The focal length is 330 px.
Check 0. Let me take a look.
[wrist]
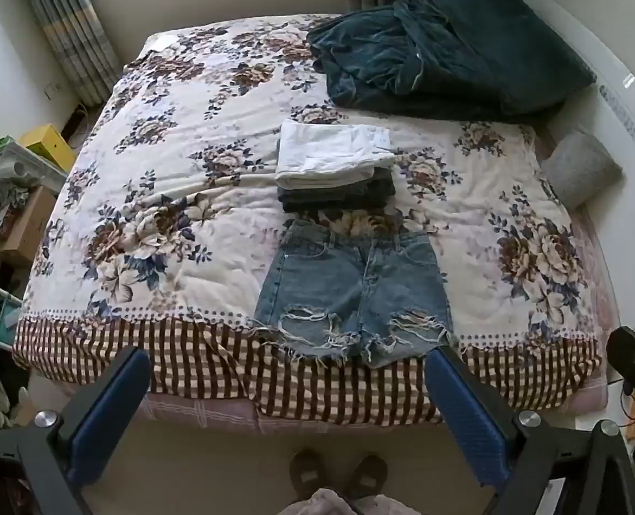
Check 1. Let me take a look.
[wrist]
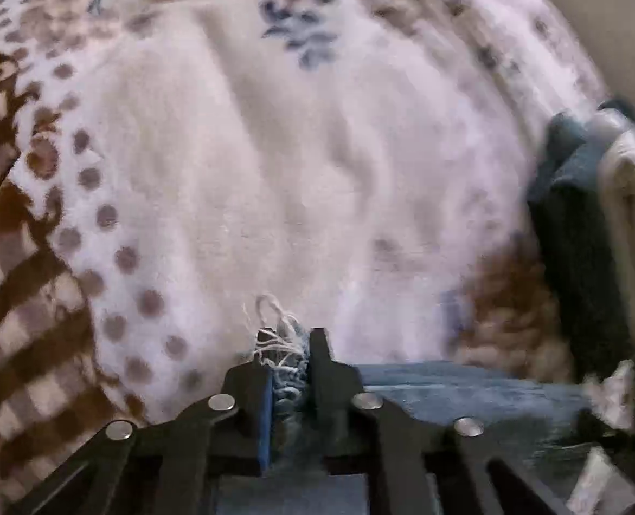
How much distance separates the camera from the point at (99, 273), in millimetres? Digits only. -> 119
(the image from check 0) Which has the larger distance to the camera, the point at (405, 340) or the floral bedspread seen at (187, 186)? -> floral bedspread seen at (187, 186)
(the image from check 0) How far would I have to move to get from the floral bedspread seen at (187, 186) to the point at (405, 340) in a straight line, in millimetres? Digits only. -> 705
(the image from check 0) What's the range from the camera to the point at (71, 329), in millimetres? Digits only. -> 696
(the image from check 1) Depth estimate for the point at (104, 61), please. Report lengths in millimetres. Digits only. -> 132
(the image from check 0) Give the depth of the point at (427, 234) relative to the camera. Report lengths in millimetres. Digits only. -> 831
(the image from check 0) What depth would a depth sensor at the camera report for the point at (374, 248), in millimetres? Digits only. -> 803
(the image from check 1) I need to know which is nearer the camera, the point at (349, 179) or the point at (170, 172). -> point at (170, 172)
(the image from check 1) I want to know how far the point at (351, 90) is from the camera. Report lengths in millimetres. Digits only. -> 203
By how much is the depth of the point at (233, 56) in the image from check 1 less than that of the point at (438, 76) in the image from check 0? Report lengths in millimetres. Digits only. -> 742
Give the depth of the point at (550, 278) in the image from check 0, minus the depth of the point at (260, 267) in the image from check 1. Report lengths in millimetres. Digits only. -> 621
